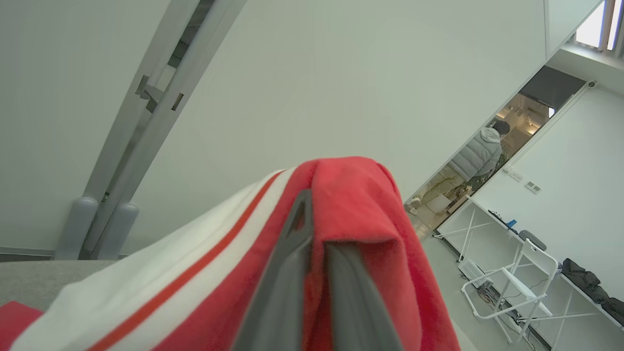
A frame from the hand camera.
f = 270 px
The z-distance from the camera to point (564, 175) is 9.3 feet.
The range offset of point (544, 268) beyond point (96, 56) is 5.2 feet.
The camera is separated from point (15, 99) by 1.1 feet.
Along the camera's viewing axis, point (26, 241) is 1.5 feet out.
The actual distance between point (599, 174) and point (544, 268) is close to 5.2 feet.
Point (564, 175) lies at a distance from point (96, 56) of about 13.0 feet.
